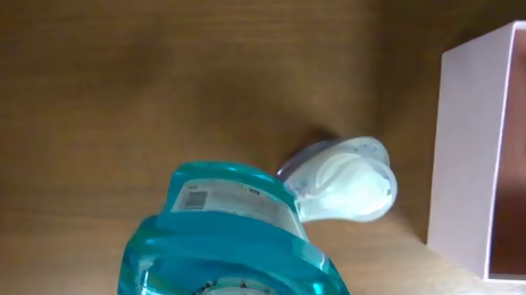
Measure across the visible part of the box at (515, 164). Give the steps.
Real size ≈ 19.5 cm
Opposite edges: (515, 23), (515, 280)
Size in the image = 280 - 23 = 257 px
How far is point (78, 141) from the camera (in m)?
0.369
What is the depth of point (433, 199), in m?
0.363
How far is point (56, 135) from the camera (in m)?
0.369
